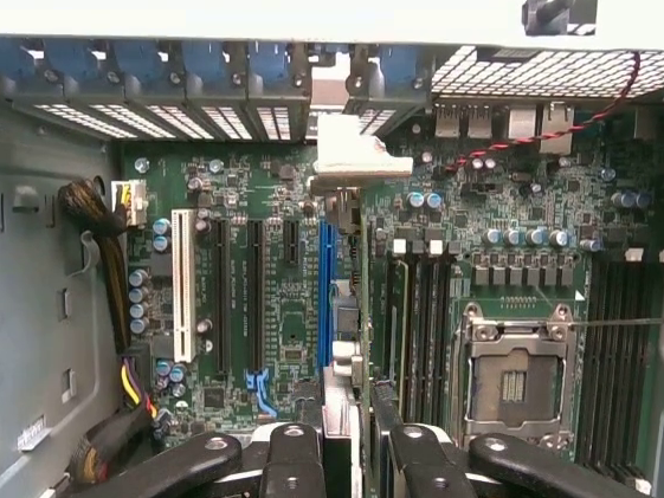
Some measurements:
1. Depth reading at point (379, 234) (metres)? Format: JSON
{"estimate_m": 0.271}
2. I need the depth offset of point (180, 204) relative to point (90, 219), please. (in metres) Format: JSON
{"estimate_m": 0.067}
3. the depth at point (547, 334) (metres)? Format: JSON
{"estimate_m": 0.283}
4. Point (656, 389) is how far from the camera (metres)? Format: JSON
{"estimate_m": 0.292}
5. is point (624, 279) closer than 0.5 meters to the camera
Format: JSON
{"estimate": true}
